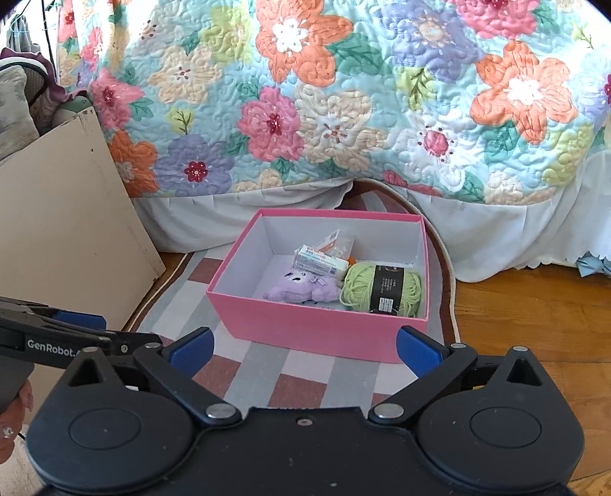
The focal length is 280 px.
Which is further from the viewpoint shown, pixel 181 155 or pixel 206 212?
pixel 206 212

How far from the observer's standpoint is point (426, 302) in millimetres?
307

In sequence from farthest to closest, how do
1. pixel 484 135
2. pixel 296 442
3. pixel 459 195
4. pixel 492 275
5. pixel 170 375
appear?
pixel 492 275, pixel 459 195, pixel 484 135, pixel 170 375, pixel 296 442

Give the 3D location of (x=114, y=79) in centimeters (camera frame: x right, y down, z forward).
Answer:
(-39.5, -38.7, 40.0)

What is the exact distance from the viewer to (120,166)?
482mm

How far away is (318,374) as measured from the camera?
377 millimetres

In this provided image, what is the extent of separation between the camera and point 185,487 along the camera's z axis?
35mm

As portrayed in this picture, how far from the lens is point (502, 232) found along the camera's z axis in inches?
14.80

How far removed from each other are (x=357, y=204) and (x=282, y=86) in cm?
28.7

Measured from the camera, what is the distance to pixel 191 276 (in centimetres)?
56.3

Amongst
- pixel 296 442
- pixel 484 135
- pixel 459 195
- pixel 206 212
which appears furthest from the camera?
pixel 206 212

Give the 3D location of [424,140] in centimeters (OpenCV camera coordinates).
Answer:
(18.1, -18.6, 37.1)

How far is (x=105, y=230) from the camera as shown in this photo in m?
0.425

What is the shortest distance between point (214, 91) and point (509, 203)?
0.565m

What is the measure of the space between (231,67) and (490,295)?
0.652m

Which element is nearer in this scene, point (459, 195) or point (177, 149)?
point (459, 195)

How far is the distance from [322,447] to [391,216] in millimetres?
429

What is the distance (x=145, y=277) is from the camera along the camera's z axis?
1.763 feet

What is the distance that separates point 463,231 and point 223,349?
17.16 inches

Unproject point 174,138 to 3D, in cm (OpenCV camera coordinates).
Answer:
(-24.9, -24.4, 47.0)

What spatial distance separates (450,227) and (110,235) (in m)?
0.605

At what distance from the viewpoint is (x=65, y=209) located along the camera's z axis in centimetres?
33.8

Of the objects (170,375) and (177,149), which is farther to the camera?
(177,149)
